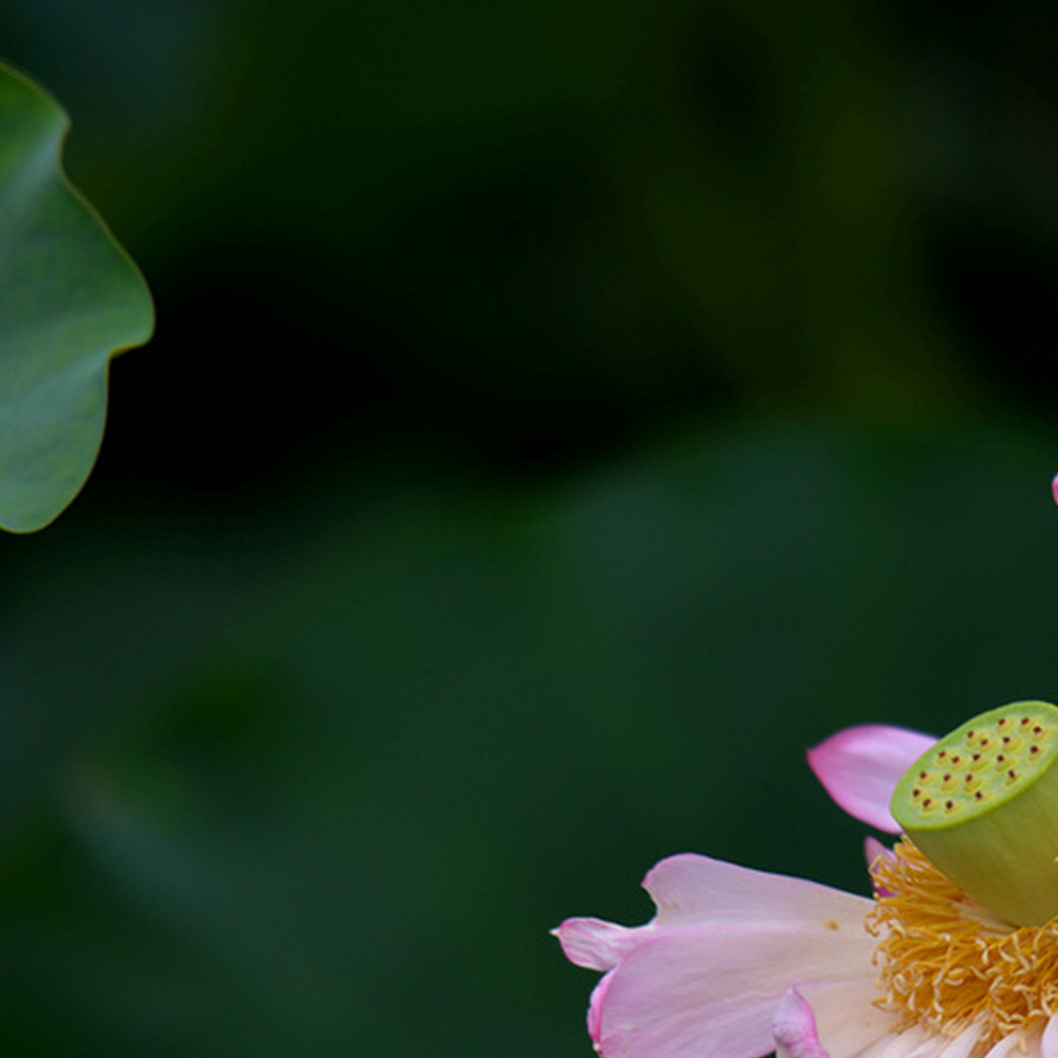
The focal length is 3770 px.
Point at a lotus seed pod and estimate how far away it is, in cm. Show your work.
Pixel: (1004, 809)
Endpoints: (995, 711), (1015, 924)
Span in the image = √((1015 − 995)² + (924 − 711)²) = 214 px
Real span ≈ 3.3 cm
Depth = focal length × real span ÷ span in the image = 3770 × 3.3 ÷ 214 = 58.1 cm
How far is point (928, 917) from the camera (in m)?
0.598
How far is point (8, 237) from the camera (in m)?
0.722
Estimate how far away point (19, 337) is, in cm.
70.9
